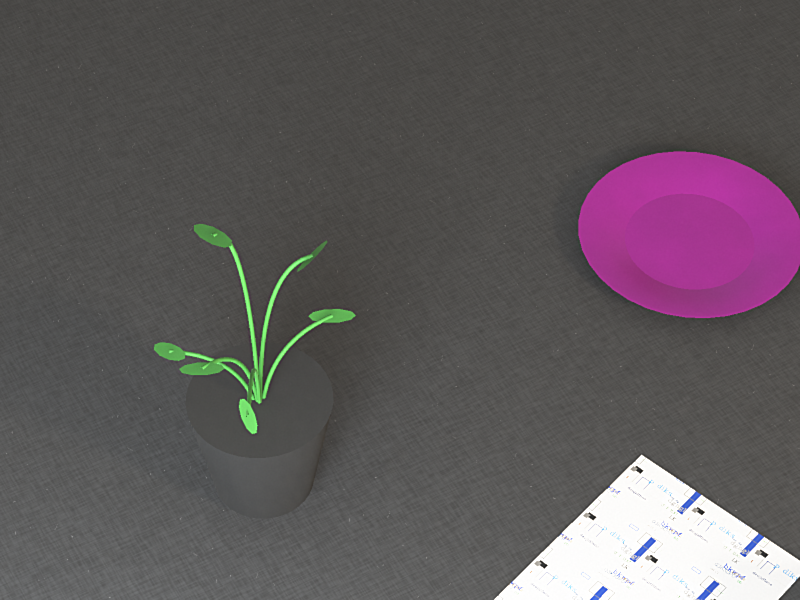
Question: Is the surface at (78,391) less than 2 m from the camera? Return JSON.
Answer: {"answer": false}

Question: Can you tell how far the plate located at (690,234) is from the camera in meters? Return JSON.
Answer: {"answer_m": 2.61}

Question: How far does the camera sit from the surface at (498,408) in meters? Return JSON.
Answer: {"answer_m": 2.45}

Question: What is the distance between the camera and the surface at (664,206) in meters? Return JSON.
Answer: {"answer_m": 2.64}

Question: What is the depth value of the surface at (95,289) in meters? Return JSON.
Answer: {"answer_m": 2.56}

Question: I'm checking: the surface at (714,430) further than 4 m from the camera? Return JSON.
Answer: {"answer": false}

